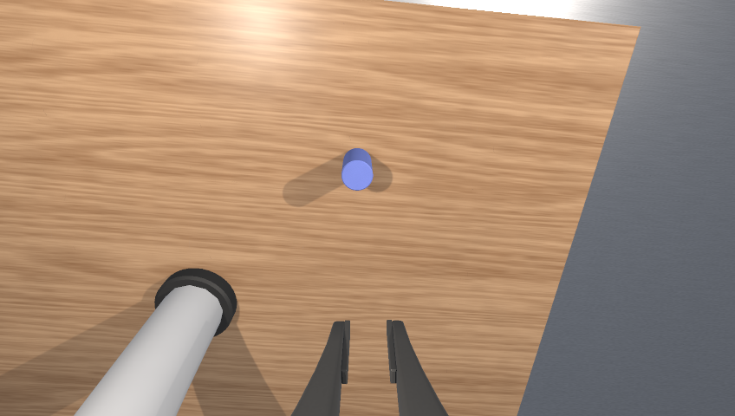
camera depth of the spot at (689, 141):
47.7in.
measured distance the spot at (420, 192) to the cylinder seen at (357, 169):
3.7in.
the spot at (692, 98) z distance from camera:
45.7in.
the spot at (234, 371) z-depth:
20.3in.
